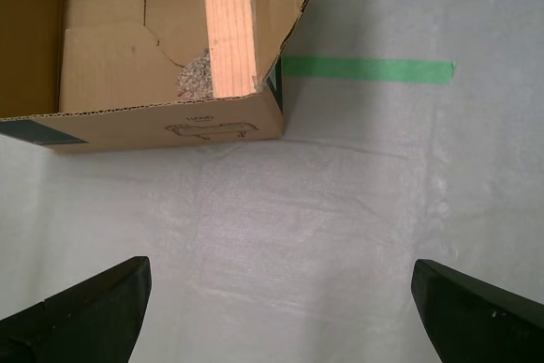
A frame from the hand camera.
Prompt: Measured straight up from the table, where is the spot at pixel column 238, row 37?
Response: ~2.7 in

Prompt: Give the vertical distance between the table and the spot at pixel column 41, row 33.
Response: ~1.3 in

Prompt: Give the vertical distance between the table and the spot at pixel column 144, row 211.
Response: ~0.0 in

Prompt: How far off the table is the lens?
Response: ~12.1 in

